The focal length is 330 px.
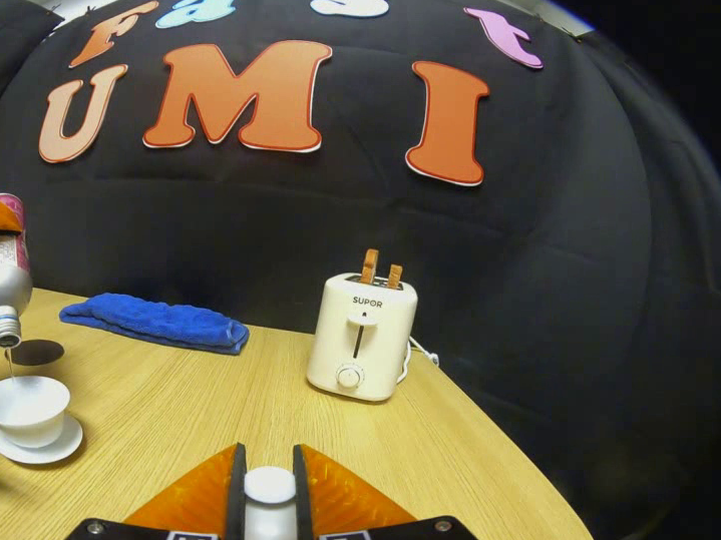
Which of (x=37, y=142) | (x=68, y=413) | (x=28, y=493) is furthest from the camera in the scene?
(x=37, y=142)

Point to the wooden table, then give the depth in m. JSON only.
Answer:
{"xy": [183, 412], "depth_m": 0.269}

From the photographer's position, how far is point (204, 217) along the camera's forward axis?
54.6cm

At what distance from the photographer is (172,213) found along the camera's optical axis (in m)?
0.537

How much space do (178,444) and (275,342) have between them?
0.346m

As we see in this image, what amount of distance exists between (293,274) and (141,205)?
34.8 centimetres

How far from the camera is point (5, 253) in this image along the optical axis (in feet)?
0.466

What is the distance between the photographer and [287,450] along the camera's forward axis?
25.4 cm

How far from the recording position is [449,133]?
1.794 feet

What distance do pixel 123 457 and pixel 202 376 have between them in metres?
0.198

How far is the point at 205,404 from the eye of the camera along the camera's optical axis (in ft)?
0.972

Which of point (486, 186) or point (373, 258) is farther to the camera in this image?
point (486, 186)

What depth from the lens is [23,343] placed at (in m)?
0.264

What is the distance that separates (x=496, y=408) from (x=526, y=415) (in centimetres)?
10.7

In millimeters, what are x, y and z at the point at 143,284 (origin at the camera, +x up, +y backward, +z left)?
(-23, -553, 441)

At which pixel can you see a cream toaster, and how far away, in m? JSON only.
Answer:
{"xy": [362, 338], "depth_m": 0.388}

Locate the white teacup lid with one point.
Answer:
[270, 486]

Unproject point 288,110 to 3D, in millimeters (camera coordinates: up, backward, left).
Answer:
(335, -515, 106)

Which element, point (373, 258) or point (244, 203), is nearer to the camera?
point (373, 258)

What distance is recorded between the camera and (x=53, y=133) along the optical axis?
452 millimetres

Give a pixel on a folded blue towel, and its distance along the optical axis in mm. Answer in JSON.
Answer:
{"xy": [156, 322], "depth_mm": 448}
